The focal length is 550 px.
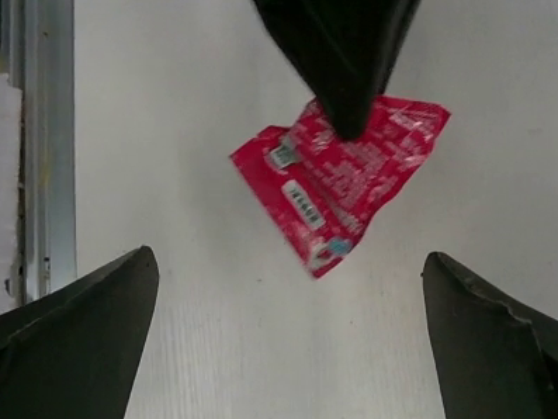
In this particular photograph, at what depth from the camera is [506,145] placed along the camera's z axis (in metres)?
0.400

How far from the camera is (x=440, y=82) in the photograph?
0.414 m

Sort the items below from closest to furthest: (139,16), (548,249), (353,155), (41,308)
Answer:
(41,308) < (353,155) < (548,249) < (139,16)

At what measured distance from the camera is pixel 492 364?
9.5 centimetres

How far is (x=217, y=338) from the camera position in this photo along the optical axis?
39.5 centimetres

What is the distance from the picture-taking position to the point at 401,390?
14.82 inches

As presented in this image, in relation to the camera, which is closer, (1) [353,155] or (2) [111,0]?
(1) [353,155]

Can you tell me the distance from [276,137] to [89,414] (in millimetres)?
204

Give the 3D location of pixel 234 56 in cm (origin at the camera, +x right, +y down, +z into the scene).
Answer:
(-3.5, -12.0, 43.3)

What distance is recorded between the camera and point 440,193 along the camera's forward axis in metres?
0.399

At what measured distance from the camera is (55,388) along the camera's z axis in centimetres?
9.6

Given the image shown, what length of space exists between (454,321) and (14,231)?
38.3 centimetres

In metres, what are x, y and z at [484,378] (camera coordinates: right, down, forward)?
(0.038, 0.031, 0.099)

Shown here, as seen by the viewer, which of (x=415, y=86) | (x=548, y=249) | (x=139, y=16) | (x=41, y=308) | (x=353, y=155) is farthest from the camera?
(x=139, y=16)

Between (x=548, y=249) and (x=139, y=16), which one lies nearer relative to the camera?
(x=548, y=249)

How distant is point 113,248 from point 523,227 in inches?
11.83

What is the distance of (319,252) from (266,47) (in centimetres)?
22.1

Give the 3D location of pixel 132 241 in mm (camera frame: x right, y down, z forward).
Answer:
(-107, 23, 414)

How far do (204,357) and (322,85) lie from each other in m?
0.227

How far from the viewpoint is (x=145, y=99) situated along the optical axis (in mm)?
434

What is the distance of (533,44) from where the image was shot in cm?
41.2

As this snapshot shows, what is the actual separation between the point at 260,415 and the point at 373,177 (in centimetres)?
20.5
